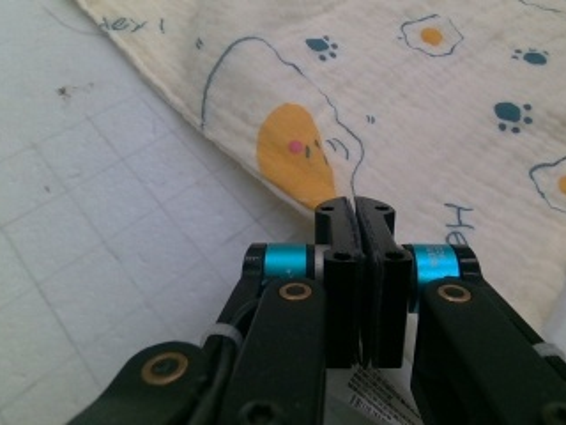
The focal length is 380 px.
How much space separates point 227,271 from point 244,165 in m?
0.04

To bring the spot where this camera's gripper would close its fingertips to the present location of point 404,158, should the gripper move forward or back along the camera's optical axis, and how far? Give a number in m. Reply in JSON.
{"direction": "forward", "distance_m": 0.026}

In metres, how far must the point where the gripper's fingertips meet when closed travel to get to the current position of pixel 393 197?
0.03

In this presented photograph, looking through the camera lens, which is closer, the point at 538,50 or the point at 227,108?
the point at 227,108

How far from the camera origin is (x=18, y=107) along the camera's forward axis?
0.471ft

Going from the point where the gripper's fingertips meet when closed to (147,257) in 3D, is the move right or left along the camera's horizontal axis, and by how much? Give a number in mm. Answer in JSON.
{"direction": "left", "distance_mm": 59}

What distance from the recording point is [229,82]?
14.8 centimetres

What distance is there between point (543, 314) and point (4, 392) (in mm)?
147

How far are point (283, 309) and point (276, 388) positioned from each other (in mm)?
18

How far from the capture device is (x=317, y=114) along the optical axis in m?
0.14

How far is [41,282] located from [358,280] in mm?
89

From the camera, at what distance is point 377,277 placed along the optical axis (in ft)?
0.25

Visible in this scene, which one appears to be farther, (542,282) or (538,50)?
(538,50)

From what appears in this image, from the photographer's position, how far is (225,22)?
162 millimetres

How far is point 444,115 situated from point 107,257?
0.430 ft

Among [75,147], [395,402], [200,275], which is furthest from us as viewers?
[75,147]

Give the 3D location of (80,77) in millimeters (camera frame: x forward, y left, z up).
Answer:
(152, 77, 52)

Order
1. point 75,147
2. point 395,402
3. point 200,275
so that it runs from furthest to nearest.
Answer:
point 75,147
point 200,275
point 395,402

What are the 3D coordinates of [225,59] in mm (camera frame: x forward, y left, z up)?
(152, 22, 60)

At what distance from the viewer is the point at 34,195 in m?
0.13

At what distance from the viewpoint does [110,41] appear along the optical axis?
0.16 meters

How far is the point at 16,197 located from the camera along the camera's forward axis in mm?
125

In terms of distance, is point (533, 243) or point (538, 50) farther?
point (538, 50)

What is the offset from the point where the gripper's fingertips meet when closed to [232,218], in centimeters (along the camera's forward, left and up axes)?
(1.2, 3.5, 0.4)

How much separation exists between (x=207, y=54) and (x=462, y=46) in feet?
0.38

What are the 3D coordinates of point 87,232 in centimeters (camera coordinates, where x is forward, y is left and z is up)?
(11.9, 5.8, -0.6)

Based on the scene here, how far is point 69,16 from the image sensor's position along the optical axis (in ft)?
0.56
